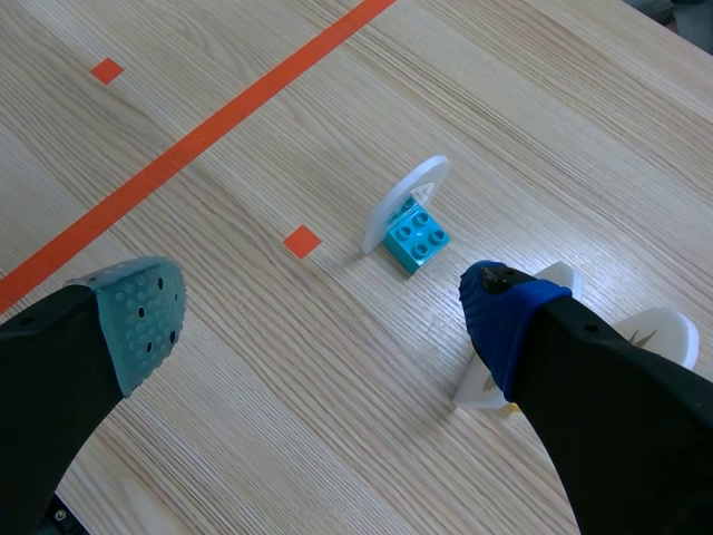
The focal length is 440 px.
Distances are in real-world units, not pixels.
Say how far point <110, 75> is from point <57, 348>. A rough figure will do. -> 0.35m
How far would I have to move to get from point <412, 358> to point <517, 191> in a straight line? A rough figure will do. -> 0.16m
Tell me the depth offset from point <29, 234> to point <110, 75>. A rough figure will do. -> 0.05m
